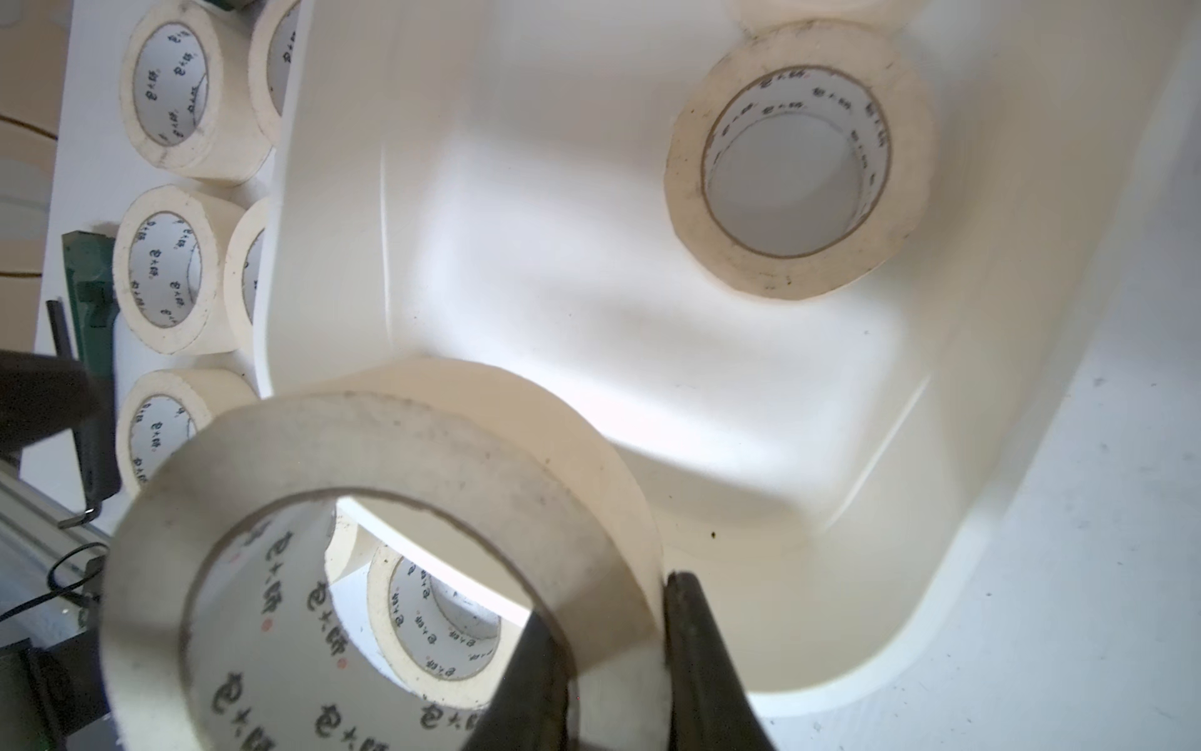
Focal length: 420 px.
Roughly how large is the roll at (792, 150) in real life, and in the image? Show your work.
True size ≈ 11.6 cm
Edge pixels: (717, 64), (887, 258)
Size in the image = sqrt((887 - 717)^2 + (258 - 64)^2) = 258 px
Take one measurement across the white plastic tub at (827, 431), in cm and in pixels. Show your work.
True size ≈ 34.6 cm
Edge pixels: (257, 357), (1076, 357)
Size in the image = 1076 - 257 = 819 px
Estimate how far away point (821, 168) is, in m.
0.221
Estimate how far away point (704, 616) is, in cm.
8.1
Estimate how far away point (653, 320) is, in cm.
24.7
